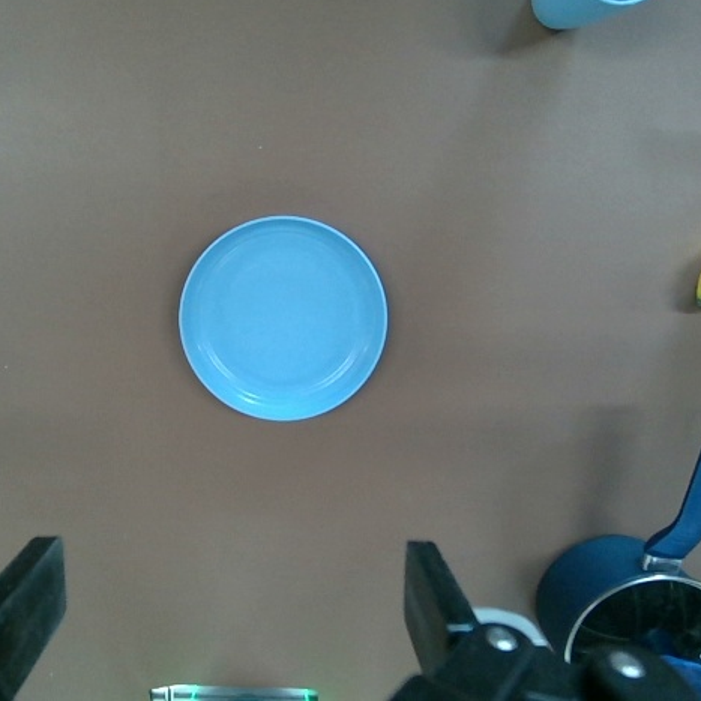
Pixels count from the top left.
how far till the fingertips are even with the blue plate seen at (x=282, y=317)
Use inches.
I'd say 16.4 in.
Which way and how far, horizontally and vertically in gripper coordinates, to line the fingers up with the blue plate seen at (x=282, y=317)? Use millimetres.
Go 19 mm right and 37 mm up.
